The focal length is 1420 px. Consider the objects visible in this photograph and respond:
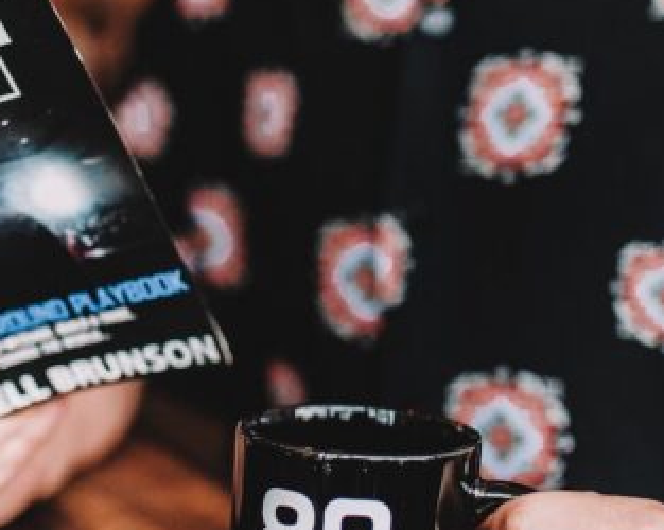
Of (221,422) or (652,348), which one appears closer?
(652,348)

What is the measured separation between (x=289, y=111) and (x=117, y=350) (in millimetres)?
515

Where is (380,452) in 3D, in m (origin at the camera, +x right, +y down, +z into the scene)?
(0.02, 0.08, 0.58)

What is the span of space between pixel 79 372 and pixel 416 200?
16.6 inches

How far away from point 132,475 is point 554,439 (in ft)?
1.01

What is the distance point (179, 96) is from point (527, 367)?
1.48ft

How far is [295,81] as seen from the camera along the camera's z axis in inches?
47.5

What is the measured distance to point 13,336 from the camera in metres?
0.74

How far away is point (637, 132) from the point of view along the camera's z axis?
1.02m

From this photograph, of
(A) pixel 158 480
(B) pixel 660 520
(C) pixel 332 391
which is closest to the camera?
(B) pixel 660 520

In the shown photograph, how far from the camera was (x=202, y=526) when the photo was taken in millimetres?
881

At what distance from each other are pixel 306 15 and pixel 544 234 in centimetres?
30

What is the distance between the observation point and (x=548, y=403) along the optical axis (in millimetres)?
1053

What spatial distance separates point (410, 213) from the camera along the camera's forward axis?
110 centimetres

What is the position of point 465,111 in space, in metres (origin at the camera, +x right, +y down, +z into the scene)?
(0.10, -0.12, 1.09)

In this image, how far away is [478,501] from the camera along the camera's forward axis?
579 mm

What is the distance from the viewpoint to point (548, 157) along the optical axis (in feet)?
3.45

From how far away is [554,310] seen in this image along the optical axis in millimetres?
1044

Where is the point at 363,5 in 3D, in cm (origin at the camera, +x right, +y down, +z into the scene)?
(3, -21, 116)

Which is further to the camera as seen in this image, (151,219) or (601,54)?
(601,54)

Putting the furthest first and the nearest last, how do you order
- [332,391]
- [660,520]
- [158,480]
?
[332,391]
[158,480]
[660,520]

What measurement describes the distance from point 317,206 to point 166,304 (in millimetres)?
472

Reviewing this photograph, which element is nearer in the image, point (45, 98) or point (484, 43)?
point (45, 98)
